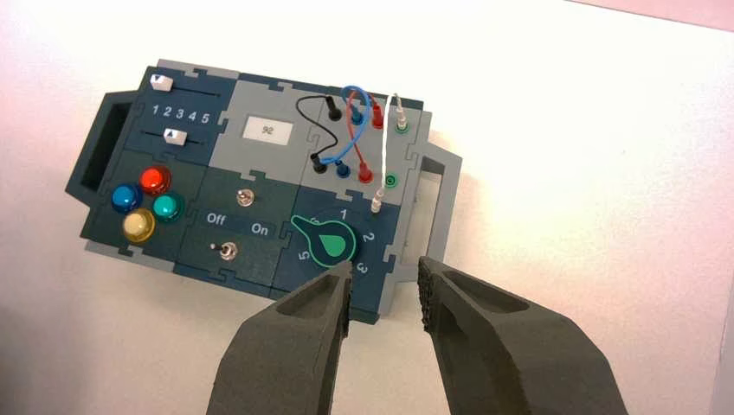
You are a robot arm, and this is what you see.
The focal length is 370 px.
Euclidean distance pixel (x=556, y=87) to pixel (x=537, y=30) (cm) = 8
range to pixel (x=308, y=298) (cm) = 10
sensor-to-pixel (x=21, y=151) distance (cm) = 47
